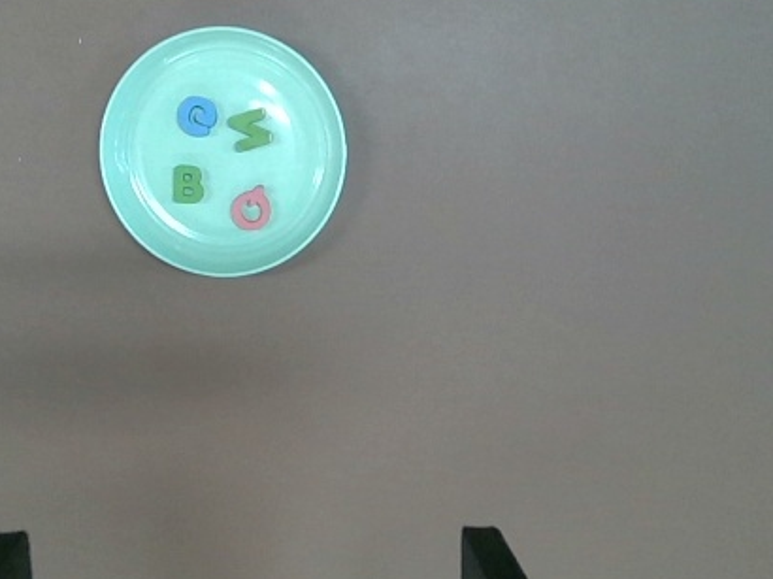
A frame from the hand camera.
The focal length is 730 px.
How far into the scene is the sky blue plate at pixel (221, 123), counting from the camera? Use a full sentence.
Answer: Along the camera's viewing axis, the sky blue plate at pixel (221, 123) is 59.9 centimetres out.
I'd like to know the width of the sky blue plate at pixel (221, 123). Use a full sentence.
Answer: The real-world width of the sky blue plate at pixel (221, 123) is close to 19.8 centimetres.
